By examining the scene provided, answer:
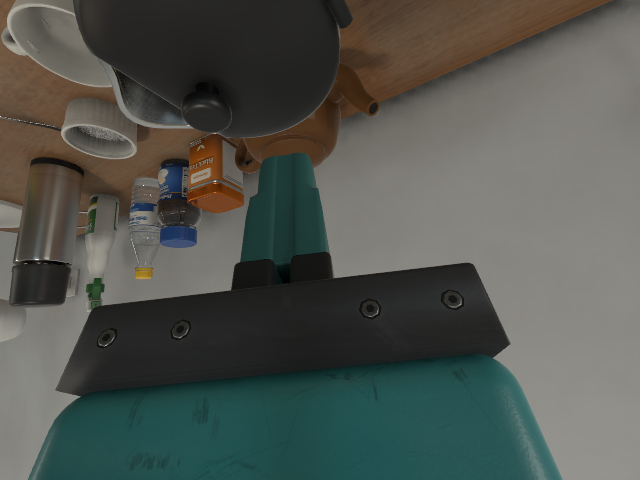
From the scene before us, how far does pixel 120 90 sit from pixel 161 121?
0.099 feet

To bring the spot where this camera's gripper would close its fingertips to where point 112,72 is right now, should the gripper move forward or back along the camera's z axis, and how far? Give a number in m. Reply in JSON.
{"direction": "forward", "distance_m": 0.018}

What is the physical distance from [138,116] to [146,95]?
0.014 metres

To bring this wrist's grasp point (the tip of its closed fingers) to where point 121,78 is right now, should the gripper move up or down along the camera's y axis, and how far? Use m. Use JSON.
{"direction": "up", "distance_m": 0.067}

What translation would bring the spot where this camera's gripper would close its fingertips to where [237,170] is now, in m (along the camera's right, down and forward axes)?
(-0.140, -0.105, 0.398)

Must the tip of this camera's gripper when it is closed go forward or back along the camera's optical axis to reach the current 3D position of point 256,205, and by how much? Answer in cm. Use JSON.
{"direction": "back", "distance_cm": 3.2}

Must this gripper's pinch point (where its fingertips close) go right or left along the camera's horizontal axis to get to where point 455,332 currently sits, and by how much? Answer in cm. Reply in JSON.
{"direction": "right", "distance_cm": 3.9}

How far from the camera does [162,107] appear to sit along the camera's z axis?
18.9 centimetres

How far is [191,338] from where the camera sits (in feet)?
0.210

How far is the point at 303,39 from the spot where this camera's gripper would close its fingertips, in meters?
0.068

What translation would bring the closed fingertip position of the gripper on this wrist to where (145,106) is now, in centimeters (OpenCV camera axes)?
(-10.0, -6.3, 5.5)

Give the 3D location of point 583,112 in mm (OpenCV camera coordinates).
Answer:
(319, -154, 348)

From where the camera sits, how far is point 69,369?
63mm

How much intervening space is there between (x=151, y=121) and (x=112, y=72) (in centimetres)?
4.1

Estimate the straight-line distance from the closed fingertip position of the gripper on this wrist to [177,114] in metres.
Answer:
0.121

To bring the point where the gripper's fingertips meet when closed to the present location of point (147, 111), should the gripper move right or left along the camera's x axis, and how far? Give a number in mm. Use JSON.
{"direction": "left", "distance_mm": 99}

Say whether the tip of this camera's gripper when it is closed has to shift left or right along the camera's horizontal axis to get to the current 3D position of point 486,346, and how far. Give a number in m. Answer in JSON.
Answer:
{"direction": "right", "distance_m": 0.044}

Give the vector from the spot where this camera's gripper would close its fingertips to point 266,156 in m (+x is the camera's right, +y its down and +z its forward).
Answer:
(-0.057, -0.085, 0.241)

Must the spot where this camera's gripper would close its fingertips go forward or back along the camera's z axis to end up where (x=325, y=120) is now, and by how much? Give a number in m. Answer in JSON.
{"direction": "forward", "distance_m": 0.222}

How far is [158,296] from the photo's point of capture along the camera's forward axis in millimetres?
694
